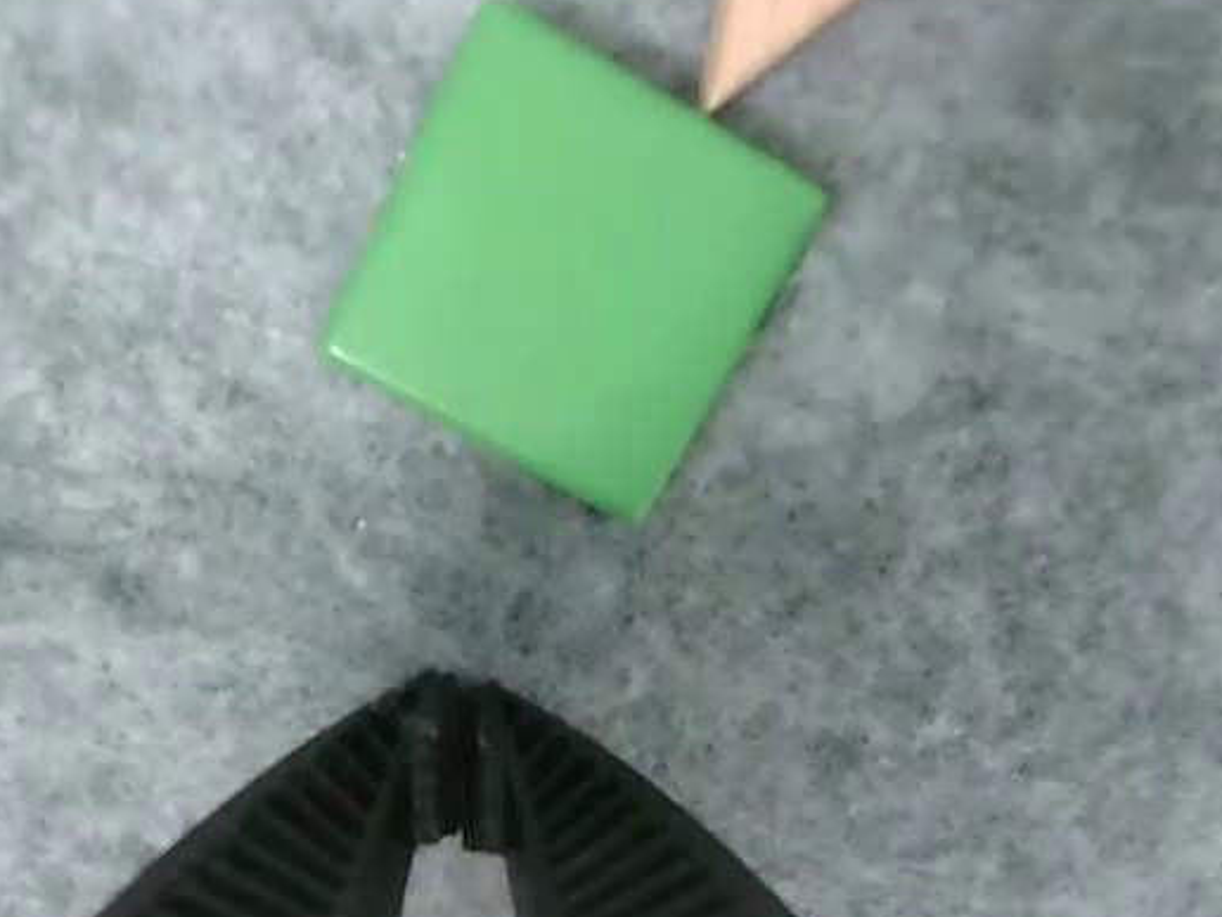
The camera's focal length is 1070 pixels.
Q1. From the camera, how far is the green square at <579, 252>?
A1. 9.6 cm

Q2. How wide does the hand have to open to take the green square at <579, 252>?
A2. 3.5 cm

